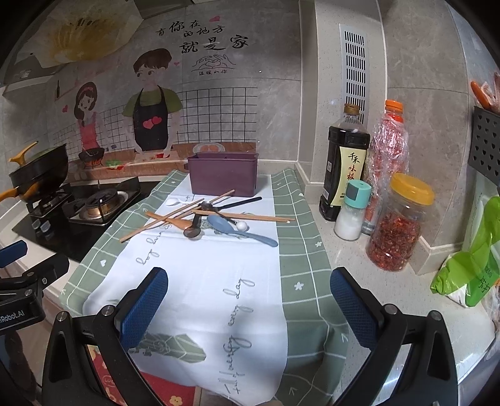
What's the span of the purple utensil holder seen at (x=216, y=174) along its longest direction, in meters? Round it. 0.18 meters
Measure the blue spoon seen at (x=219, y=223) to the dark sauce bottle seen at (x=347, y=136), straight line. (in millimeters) 317 millimeters
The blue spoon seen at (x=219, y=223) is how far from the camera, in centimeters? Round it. 39 centimeters
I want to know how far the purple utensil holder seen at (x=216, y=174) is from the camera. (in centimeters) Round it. 50 centimeters
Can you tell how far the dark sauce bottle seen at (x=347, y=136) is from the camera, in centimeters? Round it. 32 centimeters
